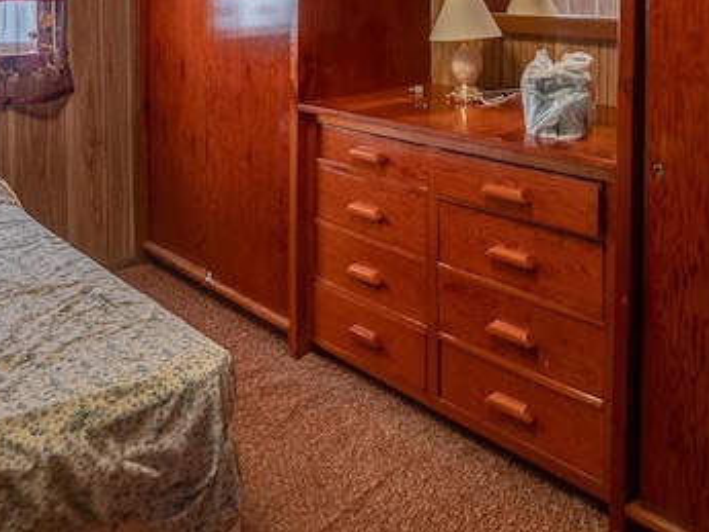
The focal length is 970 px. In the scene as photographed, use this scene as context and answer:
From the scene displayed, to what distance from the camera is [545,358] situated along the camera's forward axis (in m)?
2.18

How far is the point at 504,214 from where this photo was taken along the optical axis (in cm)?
223

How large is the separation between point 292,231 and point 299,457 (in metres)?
0.79

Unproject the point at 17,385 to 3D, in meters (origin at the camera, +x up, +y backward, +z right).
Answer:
(-0.19, -1.62, -0.55)

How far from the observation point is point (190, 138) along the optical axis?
11.8 feet

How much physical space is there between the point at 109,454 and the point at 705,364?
1.07 m

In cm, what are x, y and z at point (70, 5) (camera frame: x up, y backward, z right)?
(96, -369, -104)

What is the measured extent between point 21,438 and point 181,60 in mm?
2370

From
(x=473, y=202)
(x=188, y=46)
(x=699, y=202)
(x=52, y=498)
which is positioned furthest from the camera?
(x=188, y=46)

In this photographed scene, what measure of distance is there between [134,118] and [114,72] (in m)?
0.19

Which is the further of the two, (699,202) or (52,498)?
(699,202)

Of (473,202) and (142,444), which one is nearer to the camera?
(142,444)

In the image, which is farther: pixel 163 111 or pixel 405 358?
pixel 163 111

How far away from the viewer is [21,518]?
143 centimetres

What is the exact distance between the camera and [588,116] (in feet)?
7.27

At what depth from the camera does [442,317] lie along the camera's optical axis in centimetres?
249

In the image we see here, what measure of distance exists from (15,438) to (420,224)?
4.27ft

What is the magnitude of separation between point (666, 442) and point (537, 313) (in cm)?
44

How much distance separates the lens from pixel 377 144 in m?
2.64

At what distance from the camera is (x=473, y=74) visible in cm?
283

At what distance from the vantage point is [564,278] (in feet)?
6.89

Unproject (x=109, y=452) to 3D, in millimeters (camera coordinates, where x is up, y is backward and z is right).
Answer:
(-291, -1534, -378)

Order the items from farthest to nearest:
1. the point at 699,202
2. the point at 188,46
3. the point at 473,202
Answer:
the point at 188,46 → the point at 473,202 → the point at 699,202
